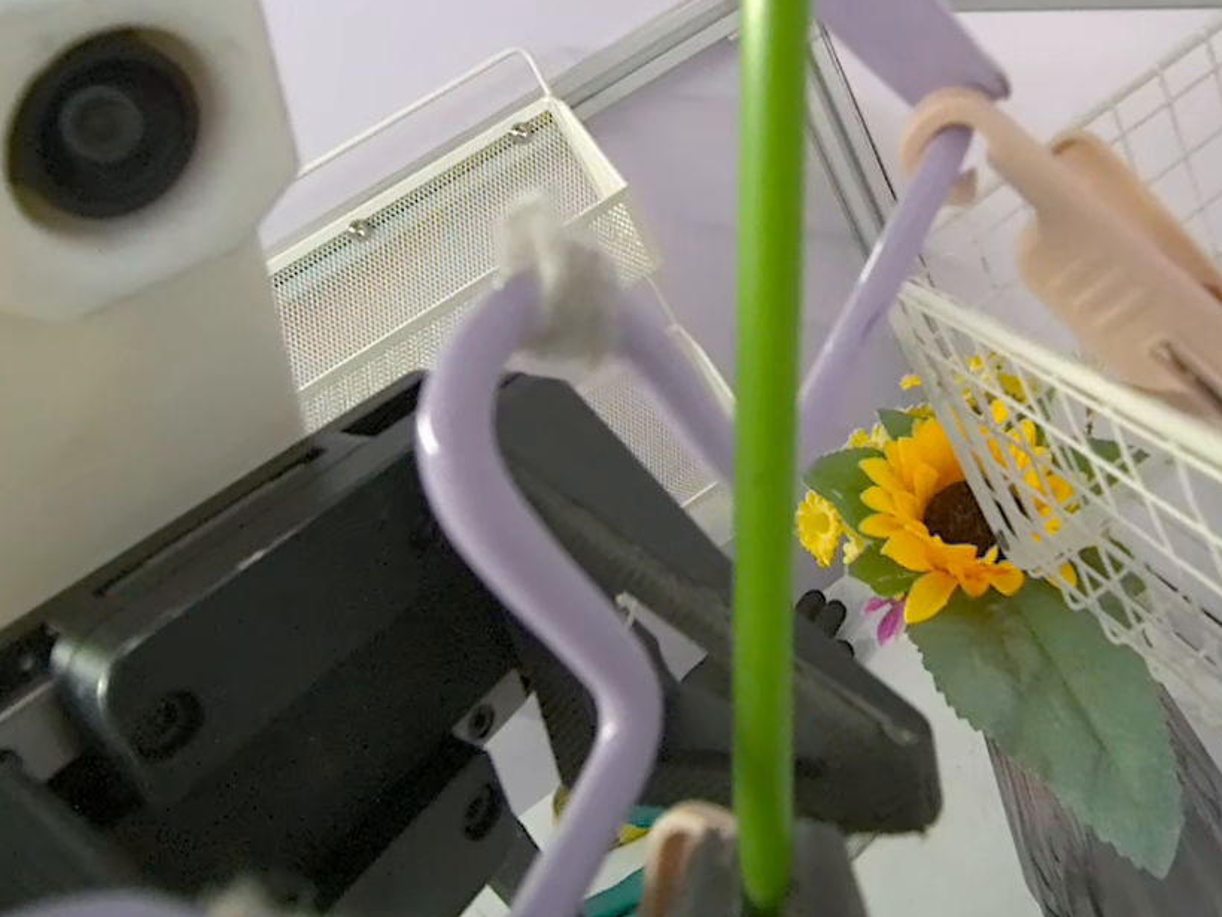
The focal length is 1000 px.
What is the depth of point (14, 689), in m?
0.112
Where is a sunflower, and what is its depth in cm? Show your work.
Position in the image: (929, 528)
Endpoints: (883, 452), (959, 591)
Apparent size = √((959 − 883)² + (591 − 452)²) = 158 px
Actual size ≈ 5.0 cm
Depth = focal length × actual size ÷ apparent size = 1000 × 5.0 ÷ 158 = 31.6 cm
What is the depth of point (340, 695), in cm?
13.6
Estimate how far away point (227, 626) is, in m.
0.119
